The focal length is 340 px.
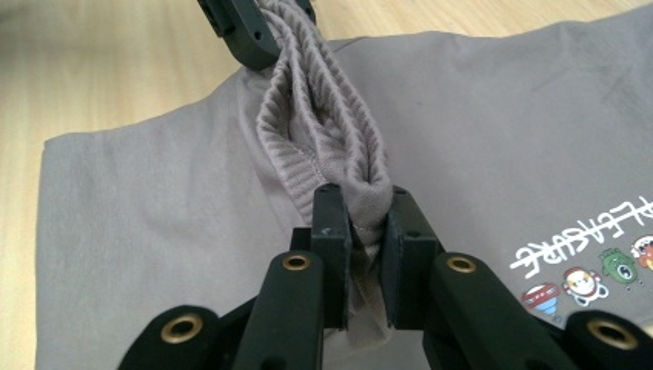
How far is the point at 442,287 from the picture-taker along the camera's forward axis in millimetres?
64

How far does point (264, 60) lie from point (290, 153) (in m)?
0.040

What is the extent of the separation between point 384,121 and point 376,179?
146mm

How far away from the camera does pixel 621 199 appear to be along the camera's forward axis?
0.200m

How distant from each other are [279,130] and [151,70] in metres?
0.190

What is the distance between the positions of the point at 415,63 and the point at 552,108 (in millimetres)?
100

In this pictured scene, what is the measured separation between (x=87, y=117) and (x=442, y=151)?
24.2 cm

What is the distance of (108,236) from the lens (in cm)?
19.0

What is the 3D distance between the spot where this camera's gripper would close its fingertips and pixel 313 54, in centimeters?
5.5

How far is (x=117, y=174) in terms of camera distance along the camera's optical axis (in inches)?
8.23

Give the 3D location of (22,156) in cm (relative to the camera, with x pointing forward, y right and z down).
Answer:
(21.5, -19.7, -1.8)

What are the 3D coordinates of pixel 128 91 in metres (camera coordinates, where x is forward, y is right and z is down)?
(0.241, -0.143, -0.067)

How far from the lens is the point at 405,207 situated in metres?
0.087

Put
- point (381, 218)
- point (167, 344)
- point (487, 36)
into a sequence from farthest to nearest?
point (487, 36) > point (381, 218) > point (167, 344)

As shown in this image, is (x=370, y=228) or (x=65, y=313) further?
(x=65, y=313)

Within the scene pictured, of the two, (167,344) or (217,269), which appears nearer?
(167,344)

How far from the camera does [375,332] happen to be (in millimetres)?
97

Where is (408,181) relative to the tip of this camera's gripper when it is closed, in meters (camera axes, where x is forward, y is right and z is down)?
(0.094, 0.042, -0.009)

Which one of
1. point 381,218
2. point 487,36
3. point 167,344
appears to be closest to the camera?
point 167,344

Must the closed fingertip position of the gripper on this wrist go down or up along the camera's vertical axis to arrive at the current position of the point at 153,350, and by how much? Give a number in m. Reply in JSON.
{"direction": "down", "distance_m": 0.018}

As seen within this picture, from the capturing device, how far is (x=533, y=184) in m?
0.205

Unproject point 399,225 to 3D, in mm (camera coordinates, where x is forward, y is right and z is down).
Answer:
(78, 17, 10)

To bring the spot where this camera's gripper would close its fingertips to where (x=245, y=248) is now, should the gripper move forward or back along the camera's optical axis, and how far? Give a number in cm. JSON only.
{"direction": "forward", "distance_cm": 7.4}

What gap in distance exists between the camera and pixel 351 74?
24.7 centimetres

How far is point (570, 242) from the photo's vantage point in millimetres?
188

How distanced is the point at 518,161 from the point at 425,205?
0.232 ft
